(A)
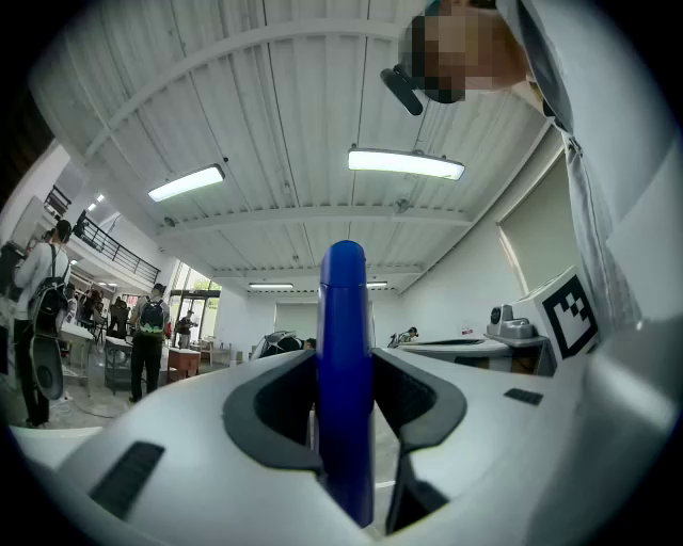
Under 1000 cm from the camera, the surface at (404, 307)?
Yep
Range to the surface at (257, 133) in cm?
114 cm
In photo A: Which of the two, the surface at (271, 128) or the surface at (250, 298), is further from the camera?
The surface at (250, 298)
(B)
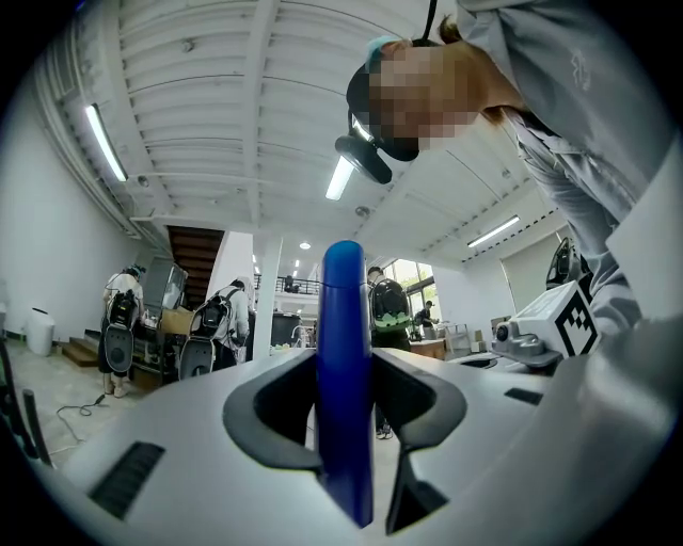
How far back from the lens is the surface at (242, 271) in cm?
342 cm
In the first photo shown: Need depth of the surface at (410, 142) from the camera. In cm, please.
128 cm
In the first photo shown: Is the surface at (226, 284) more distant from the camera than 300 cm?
Yep
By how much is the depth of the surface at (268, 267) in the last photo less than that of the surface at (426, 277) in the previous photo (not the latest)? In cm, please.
162 cm
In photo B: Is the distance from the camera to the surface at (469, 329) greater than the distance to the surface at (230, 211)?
Yep
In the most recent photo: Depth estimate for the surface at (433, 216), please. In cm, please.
262 cm
